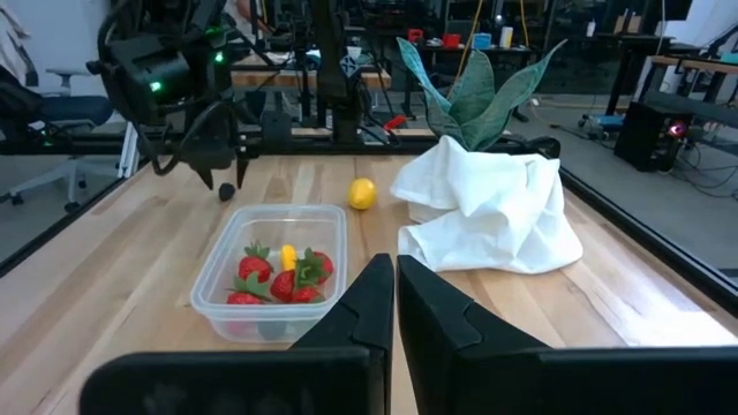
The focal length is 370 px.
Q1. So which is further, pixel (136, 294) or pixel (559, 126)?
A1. Pixel (559, 126) is more distant.

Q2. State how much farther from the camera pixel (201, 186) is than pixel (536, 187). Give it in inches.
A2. Roughly 6.6 inches farther from the camera.

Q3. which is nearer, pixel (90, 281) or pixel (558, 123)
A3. That would be pixel (90, 281).

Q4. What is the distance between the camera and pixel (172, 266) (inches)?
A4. That's 15.7 inches.

